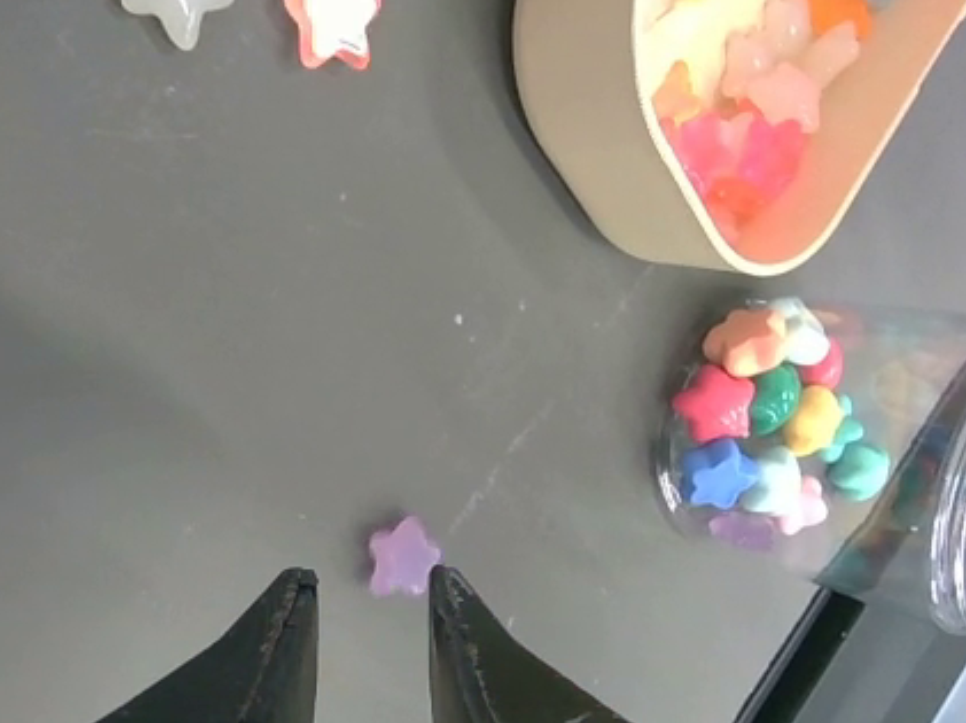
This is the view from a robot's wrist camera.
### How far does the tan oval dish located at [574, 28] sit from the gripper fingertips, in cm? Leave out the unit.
12.9

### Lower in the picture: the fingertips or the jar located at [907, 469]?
the fingertips

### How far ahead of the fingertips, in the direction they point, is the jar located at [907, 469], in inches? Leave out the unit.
2.7

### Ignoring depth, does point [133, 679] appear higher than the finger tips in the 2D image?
no

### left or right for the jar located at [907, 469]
right

